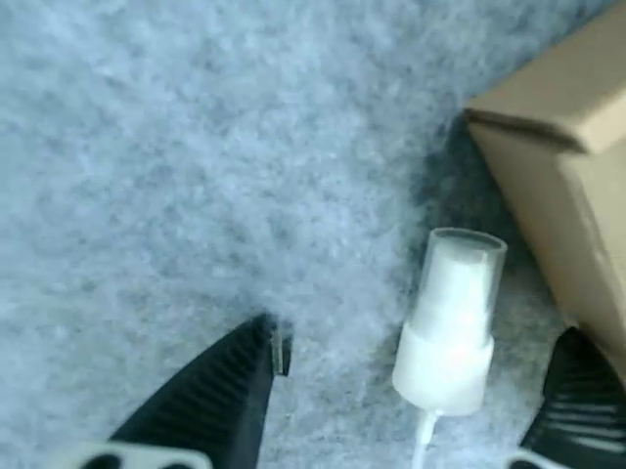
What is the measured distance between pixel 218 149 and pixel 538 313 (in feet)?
0.320

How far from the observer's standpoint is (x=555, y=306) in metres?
0.125

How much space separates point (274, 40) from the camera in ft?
0.306

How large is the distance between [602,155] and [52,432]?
148mm

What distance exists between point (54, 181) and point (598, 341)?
129 mm

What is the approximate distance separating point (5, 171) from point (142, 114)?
33 mm

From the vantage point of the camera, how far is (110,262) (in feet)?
0.353

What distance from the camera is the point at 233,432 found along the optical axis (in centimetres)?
8.4

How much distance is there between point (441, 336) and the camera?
4.32 inches

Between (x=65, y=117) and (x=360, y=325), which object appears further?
(x=360, y=325)

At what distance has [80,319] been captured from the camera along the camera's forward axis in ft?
0.369

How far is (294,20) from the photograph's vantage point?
9.2cm

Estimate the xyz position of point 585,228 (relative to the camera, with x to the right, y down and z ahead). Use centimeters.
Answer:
(4.3, -0.1, 7.3)

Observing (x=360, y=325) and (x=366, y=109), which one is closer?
(x=366, y=109)

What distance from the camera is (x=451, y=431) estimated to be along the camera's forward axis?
13.9 cm

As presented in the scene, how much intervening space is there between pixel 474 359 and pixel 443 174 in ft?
0.154

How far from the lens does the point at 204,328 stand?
0.384ft

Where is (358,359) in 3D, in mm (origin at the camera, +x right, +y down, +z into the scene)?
(10, 35, 125)

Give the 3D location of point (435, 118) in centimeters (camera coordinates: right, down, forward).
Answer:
(2.6, -2.7, 10.2)

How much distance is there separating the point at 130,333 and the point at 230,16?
8.1 centimetres
